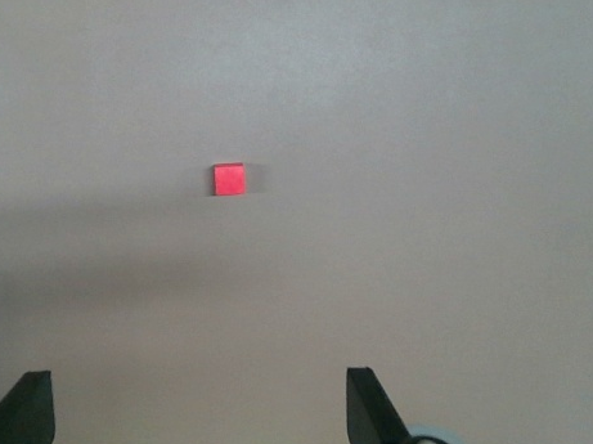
Compute the x-y correction (tool frame, no approach) needed to point the gripper at the red cube. Give it in cm.
Answer:
0.9cm to the right, 3.4cm up
how far in front of the tool tip is the red cube, along the approach
Give it in cm.
Answer:
44.0cm
